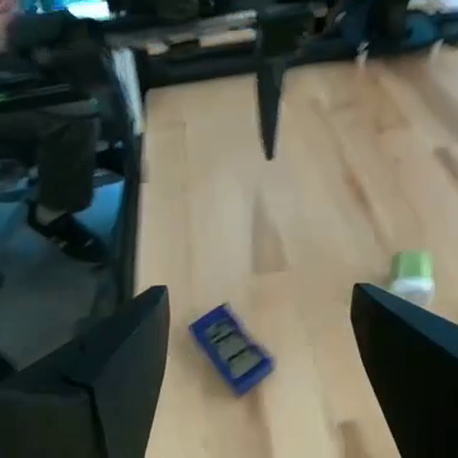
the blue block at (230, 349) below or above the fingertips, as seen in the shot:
below
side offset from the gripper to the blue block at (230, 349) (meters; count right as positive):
-0.010
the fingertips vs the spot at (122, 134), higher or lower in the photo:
lower
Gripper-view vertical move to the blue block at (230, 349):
down
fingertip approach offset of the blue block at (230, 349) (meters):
0.154
